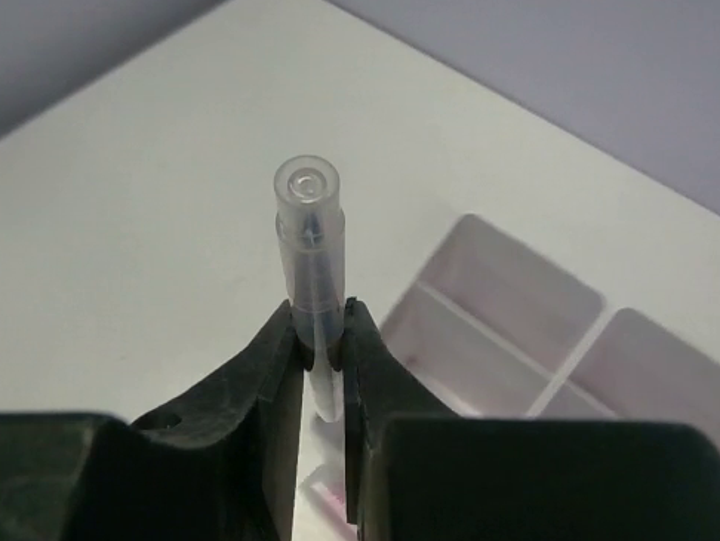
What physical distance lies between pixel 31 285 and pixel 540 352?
0.402 m

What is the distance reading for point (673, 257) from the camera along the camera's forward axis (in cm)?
47.1

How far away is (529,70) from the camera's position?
525mm

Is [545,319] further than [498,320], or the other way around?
[498,320]

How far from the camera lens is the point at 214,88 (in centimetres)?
59.1

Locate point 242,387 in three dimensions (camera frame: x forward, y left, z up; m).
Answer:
(0.090, 0.018, -0.018)

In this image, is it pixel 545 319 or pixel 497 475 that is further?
pixel 545 319

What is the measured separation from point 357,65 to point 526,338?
1.209 feet

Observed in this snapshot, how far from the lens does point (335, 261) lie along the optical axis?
0.116m

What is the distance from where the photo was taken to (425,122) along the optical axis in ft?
1.824

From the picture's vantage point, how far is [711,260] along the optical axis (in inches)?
18.44

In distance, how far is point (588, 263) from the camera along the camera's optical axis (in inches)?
18.54

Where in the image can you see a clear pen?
[308,227]

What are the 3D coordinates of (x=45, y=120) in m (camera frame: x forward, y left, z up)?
(0.576, 0.322, 0.153)

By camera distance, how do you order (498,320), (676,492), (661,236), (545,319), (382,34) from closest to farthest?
(676,492) → (545,319) → (498,320) → (661,236) → (382,34)

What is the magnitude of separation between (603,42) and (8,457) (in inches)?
20.08

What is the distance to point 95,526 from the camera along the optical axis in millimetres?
38

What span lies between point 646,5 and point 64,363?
506 millimetres
